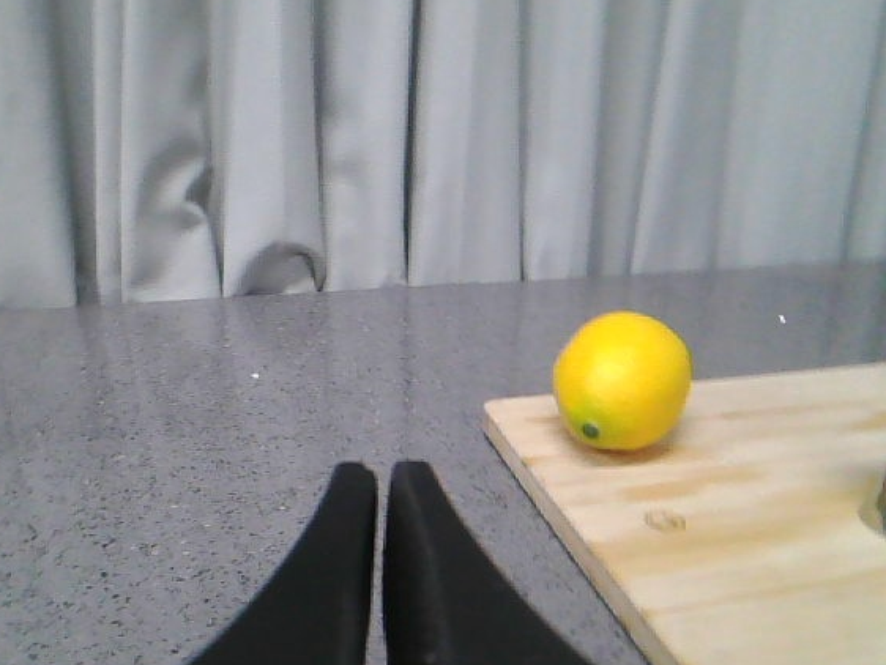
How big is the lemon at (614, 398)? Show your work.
Actual span ≈ 7.6 cm
Edges: (598, 448), (643, 313)
Span in pixels = √((643 - 598)² + (448 - 313)²) = 142 px
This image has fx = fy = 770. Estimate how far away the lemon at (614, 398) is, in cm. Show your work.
Depth = focal length × actual span / span in pixels = 770 × 7.6 / 142 = 41.2 cm
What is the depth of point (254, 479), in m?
0.420
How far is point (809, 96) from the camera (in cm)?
80.1
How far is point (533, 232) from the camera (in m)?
0.795
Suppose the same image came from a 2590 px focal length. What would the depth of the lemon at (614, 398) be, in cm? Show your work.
Depth = focal length × actual span / span in pixels = 2590 × 7.6 / 142 = 138.6 cm
